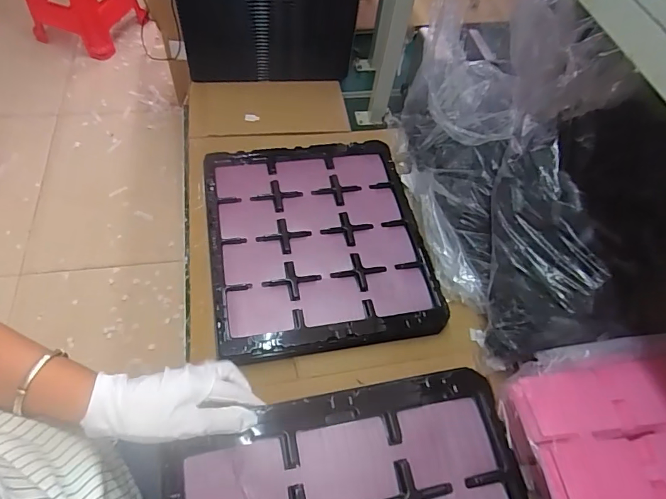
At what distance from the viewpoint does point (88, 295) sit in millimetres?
1389

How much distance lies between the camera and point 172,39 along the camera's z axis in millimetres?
1594

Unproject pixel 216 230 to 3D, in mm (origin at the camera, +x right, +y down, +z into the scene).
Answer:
(-187, -29, 675)

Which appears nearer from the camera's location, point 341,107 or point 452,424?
point 452,424

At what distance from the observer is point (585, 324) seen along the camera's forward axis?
1.753 ft

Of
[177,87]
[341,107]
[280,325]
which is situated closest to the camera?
[280,325]

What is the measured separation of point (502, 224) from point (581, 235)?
0.302ft

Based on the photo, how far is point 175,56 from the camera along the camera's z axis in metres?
1.639

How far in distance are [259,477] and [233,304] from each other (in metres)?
0.265

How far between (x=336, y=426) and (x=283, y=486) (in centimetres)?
7.3

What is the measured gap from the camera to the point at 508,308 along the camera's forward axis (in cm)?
57.3

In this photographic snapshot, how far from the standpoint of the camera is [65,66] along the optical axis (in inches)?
74.04

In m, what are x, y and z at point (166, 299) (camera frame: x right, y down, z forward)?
(-0.548, 0.165, 1.392)

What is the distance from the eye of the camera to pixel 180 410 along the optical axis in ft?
1.216

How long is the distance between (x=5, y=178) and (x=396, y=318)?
1.686 m

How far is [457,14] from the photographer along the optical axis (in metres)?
0.739

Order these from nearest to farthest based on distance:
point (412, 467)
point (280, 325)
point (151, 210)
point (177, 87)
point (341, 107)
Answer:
point (412, 467) < point (280, 325) < point (341, 107) < point (151, 210) < point (177, 87)

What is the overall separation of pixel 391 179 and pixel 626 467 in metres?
0.500

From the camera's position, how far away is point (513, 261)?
56.8 centimetres

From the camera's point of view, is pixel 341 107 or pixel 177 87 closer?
pixel 341 107

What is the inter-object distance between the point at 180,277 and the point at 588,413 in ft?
4.079

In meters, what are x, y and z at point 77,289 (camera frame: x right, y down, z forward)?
(-0.854, 0.133, 1.397)

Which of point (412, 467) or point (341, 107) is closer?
point (412, 467)
